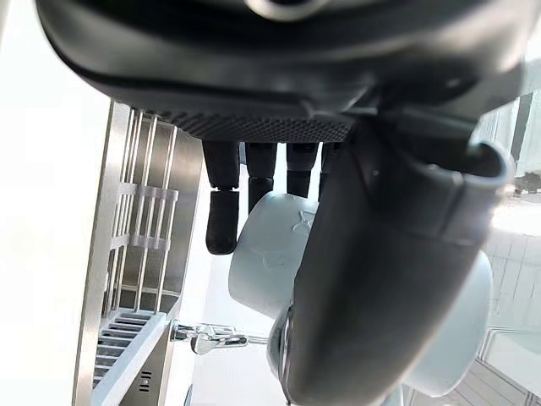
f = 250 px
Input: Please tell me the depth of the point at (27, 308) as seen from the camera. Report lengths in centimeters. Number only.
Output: 13.8
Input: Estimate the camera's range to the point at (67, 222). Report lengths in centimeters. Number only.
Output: 16.1
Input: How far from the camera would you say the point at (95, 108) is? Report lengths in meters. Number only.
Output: 0.169
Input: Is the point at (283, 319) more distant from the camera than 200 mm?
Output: no
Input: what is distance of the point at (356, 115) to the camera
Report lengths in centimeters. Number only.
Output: 5.0
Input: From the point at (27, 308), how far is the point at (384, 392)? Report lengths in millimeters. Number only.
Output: 185
